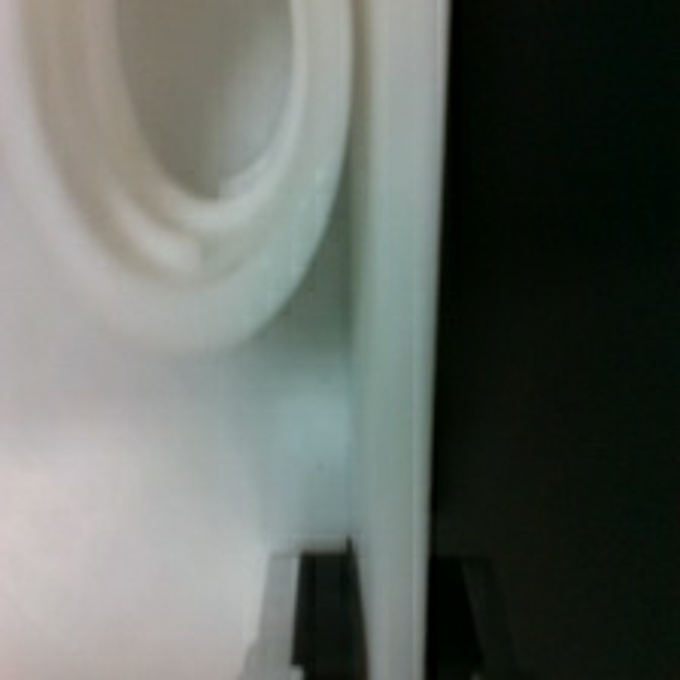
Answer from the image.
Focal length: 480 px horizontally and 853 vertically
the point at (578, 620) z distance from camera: 4 inches
